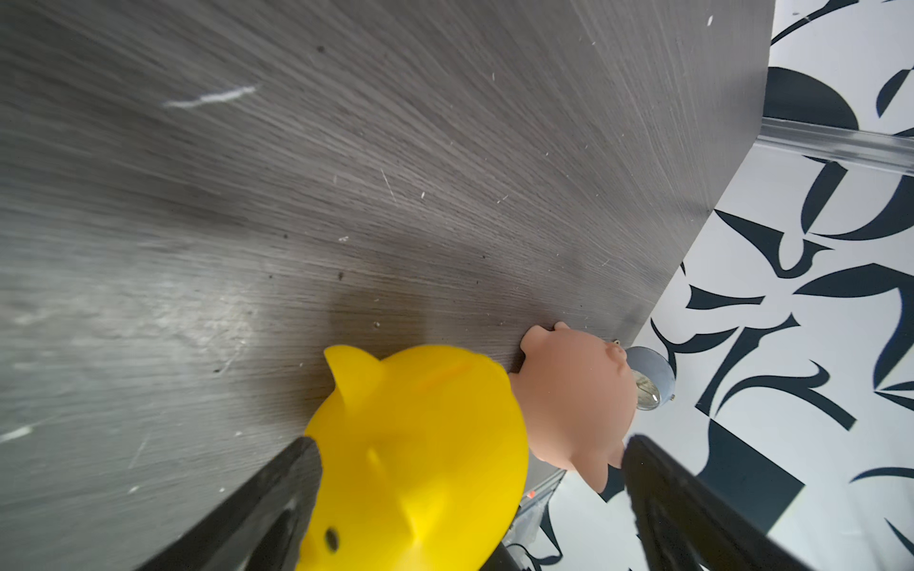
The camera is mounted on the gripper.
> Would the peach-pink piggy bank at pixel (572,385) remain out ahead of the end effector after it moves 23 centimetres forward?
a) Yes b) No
b
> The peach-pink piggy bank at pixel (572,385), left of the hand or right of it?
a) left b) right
b
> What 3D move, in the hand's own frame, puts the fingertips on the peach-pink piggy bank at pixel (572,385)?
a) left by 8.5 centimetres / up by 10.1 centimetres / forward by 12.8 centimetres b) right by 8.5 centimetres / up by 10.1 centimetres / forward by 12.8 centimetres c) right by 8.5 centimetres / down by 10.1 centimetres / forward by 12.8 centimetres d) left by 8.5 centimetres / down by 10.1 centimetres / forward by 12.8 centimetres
c
